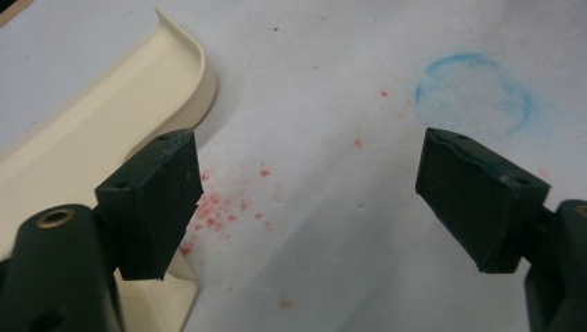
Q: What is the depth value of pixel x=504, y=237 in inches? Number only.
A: 2.8
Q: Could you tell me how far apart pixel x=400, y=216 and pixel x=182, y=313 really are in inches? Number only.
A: 3.8
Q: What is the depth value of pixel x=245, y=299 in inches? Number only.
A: 4.8
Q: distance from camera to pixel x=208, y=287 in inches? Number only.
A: 5.0
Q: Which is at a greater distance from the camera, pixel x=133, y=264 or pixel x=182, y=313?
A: pixel x=182, y=313
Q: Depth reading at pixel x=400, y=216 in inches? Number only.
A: 4.7
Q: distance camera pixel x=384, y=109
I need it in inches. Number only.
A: 5.5
